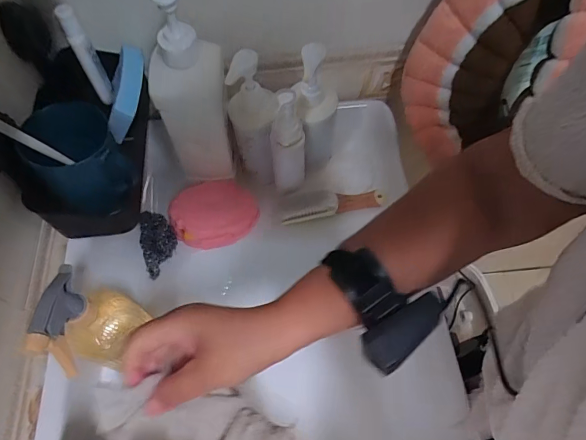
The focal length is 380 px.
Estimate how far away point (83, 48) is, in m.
0.476
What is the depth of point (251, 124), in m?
0.484
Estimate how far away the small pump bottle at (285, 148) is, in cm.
50.5
